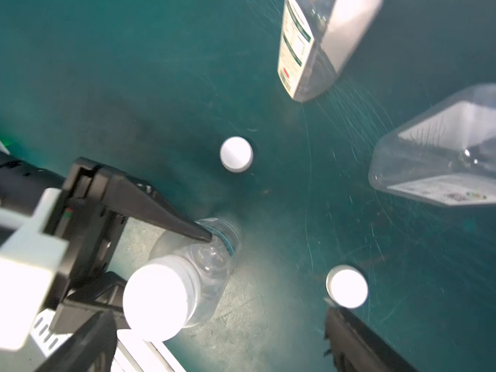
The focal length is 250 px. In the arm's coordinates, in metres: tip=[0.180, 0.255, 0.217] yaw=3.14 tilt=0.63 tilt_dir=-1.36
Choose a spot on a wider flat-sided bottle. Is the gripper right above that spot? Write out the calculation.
Wider flat-sided bottle: at (473, 151)
Going straight down, the gripper lands at: (244, 258)
Offset right in the picture ≈ 0.157 m
Offset up in the picture ≈ 0.082 m
Picture right, in the arm's axes = (cos(yaw), sin(yaw)) = (cos(3.14), sin(3.14)) = (-1.000, 0.002)
Picture up, in the arm's axes = (-sin(yaw), cos(yaw)) = (-0.002, -1.000)
Move = offset right × picture right + offset up × picture up = 0.157 × (-1.000, 0.002) + 0.082 × (-0.002, -1.000) = (-0.157, -0.082) m
Goal = tip + move = (0.180, 0.255) + (-0.157, -0.082) = (0.023, 0.173) m
Length of the move = √((-0.157)² + (-0.082)²) = 0.177 m
Lined up (within 0.02 m)? 0.177 ≥ 0.02, so no
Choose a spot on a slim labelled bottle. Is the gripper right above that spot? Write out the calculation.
Slim labelled bottle: at (321, 37)
Going straight down, the gripper lands at: (244, 258)
Offset right in the picture ≈ 0.070 m
Offset up in the picture ≈ 0.176 m
Picture right, in the arm's axes = (cos(yaw), sin(yaw)) = (cos(3.14), sin(3.14)) = (-1.000, 0.002)
Picture up, in the arm's axes = (-sin(yaw), cos(yaw)) = (-0.002, -1.000)
Move = offset right × picture right + offset up × picture up = 0.070 × (-1.000, 0.002) + 0.176 × (-0.002, -1.000) = (-0.070, -0.176) m
Goal = tip + move = (0.180, 0.255) + (-0.070, -0.176) = (0.110, 0.079) m
Length of the move = √((-0.070)² + (-0.176)²) = 0.189 m
Lined up (within 0.02 m)? 0.189 ≥ 0.02, so no
